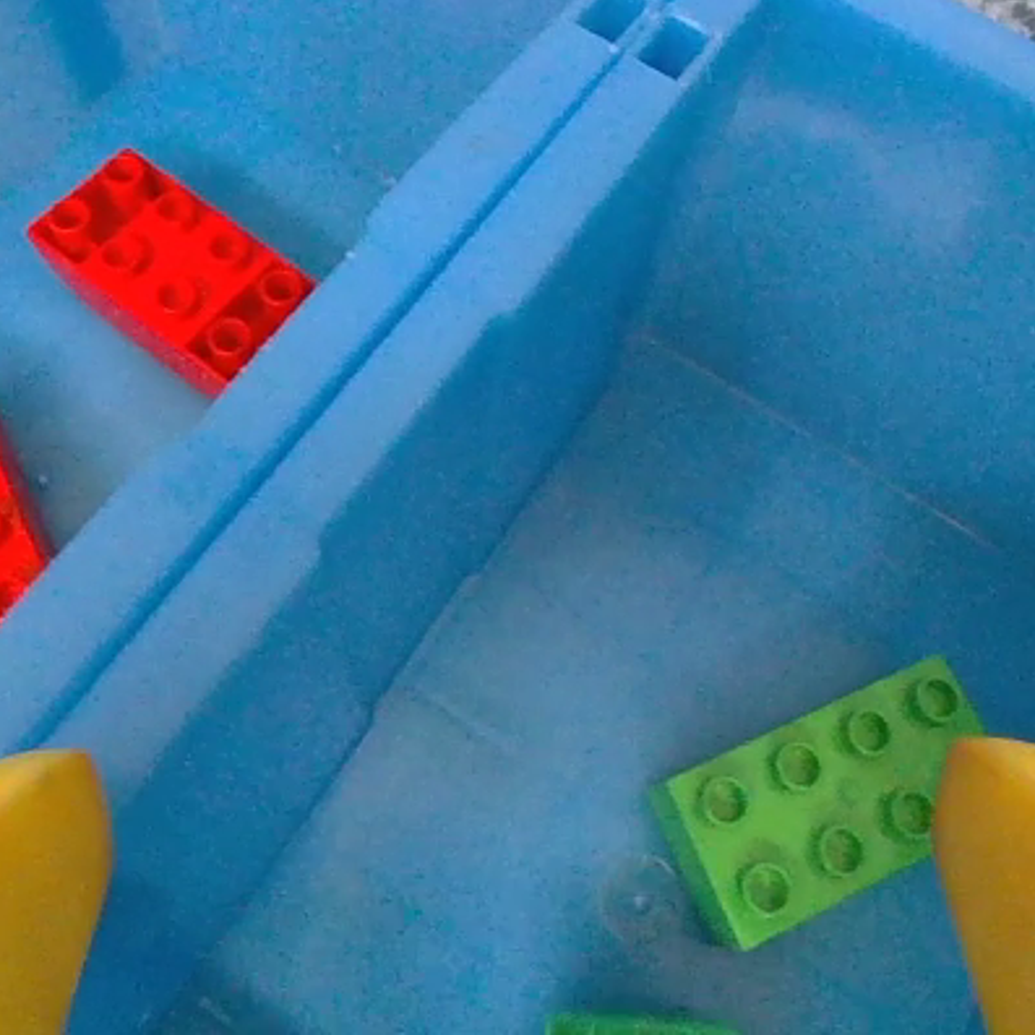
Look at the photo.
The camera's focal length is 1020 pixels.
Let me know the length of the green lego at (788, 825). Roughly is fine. The physical length of the green lego at (788, 825) comes to roughly 0.07 meters.
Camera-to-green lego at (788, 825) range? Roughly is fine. Looking through the camera, the green lego at (788, 825) is about 0.19 meters away.
